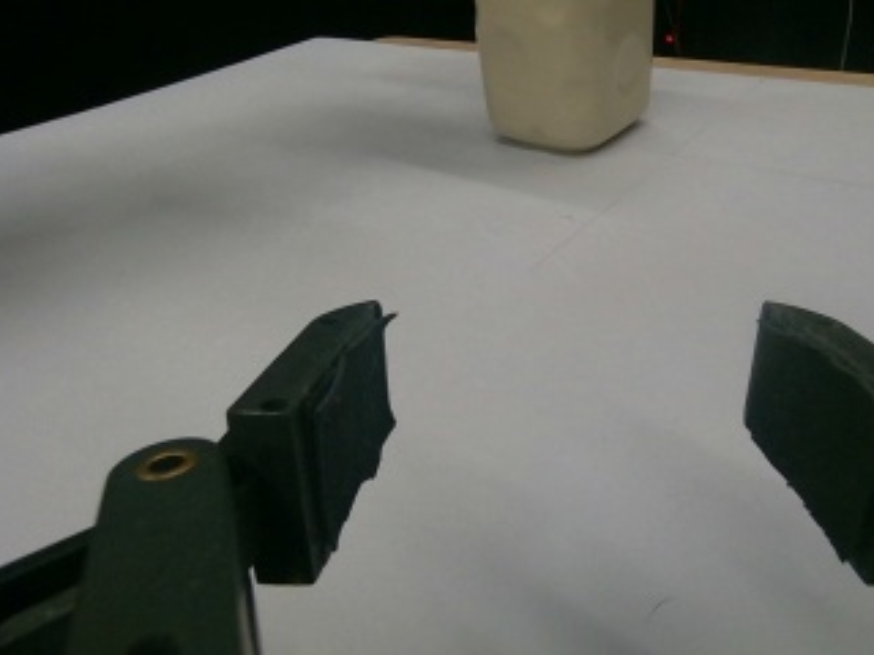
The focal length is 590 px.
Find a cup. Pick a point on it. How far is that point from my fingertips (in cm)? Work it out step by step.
Where the fingertips would meet: at (567, 373), depth ≈ 11.2 cm
Cup: at (566, 75), depth ≈ 30.3 cm
Forward = object depth - fingertip depth = 30.3 - 11.2 = 19.1 cm
Right of the fingertips ≈ 1.5 cm
Down from the fingertips ≈ -13.9 cm
Total distance = sqrt(forward^2 + right^2 + down^2) = sqrt(19.1^2 + 1.5^2 + (-13.9)^2) = 23.7 cm
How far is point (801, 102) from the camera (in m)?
0.37
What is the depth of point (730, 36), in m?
1.56
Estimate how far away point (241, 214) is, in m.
0.32
